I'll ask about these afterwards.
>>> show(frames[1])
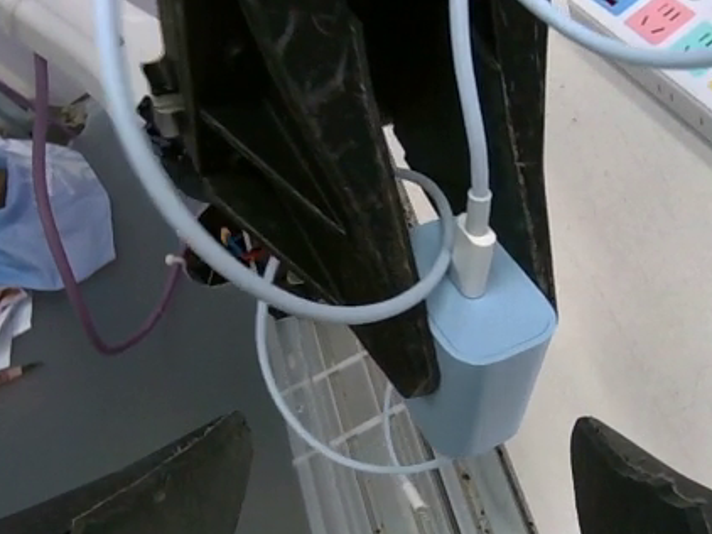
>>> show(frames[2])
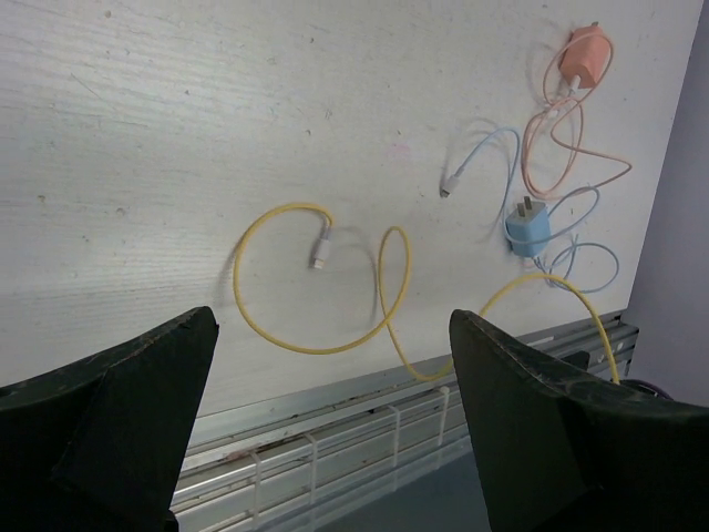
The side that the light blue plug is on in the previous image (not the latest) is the right.
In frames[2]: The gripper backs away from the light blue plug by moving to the left.
